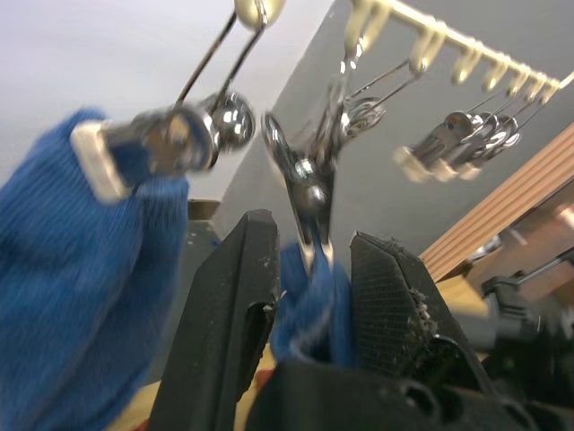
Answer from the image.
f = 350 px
Let me check the distance from pixel (352, 259) to pixel (403, 315).
[1] 0.5 inches
[2] 0.2 inches
[3] 1.1 inches
[4] 2.4 inches
Answer:
[3]
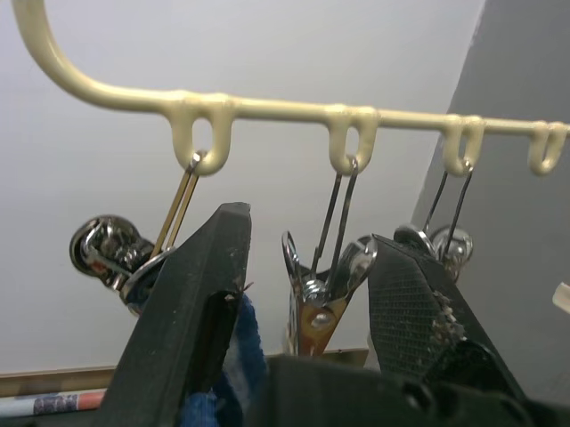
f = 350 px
Let me check the distance from pixel (207, 53) to pixel (137, 63).
[1] 4.0 inches
[2] 8.7 inches
[3] 1.8 inches
Answer:
[1]
